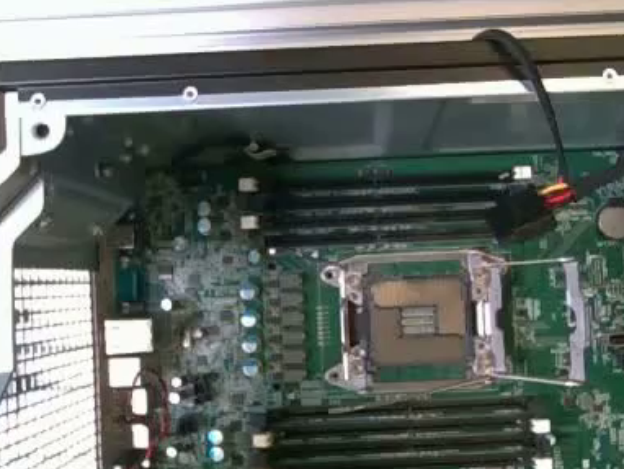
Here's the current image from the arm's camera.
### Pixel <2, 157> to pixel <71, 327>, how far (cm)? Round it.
11 centimeters

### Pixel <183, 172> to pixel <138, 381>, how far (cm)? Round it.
12 centimeters

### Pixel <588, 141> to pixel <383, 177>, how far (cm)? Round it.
11 centimeters

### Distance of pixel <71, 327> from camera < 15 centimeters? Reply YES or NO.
NO

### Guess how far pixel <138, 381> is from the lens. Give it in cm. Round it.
34 centimeters

